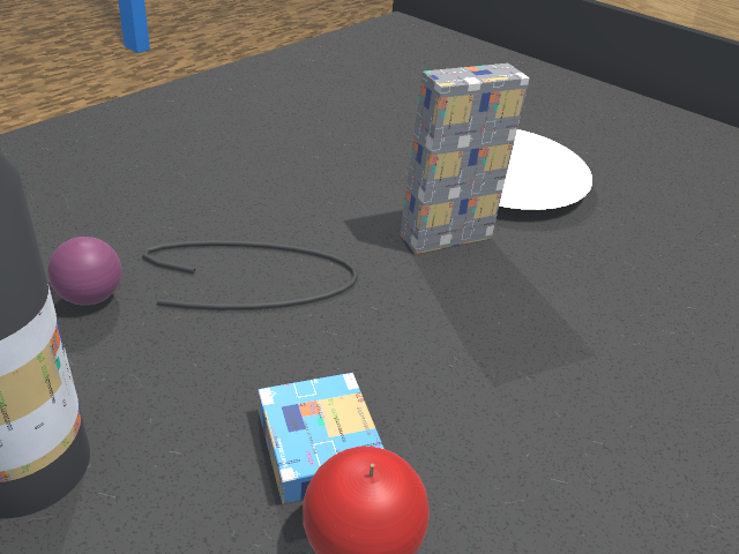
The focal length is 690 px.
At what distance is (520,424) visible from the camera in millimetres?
571

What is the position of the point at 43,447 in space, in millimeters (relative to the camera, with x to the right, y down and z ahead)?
(-209, 109, 445)

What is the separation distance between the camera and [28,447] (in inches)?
17.16

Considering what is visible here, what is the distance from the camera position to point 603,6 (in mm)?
1134

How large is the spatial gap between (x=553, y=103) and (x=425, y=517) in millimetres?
828

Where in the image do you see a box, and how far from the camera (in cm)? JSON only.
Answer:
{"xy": [312, 427], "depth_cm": 51.5}

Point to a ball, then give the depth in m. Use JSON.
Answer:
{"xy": [84, 270], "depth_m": 0.599}

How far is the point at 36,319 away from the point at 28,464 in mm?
108

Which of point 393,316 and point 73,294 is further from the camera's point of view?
point 393,316

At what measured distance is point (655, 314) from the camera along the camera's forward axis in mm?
700

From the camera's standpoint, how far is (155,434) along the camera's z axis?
531 millimetres

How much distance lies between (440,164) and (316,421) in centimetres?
29.5

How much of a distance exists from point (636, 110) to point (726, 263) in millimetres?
408

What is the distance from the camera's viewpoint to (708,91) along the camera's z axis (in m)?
1.089

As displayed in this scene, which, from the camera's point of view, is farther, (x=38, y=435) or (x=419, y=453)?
(x=419, y=453)

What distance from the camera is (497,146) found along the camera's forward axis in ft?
2.296

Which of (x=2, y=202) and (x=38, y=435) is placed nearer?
(x=2, y=202)

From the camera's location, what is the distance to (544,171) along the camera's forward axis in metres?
0.909

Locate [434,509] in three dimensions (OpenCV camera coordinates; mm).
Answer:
(47, 168, 501)
